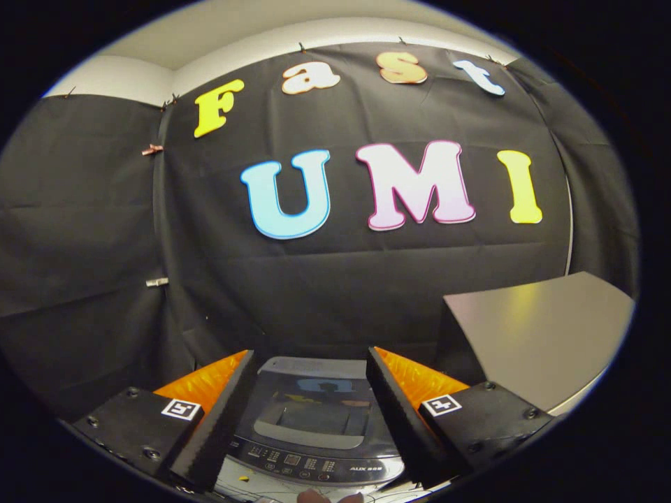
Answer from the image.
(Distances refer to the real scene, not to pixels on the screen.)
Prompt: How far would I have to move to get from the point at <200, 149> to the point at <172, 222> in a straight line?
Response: 39.7 centimetres.

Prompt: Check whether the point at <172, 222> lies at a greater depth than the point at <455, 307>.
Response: Yep.

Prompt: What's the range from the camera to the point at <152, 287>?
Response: 75.3 centimetres.

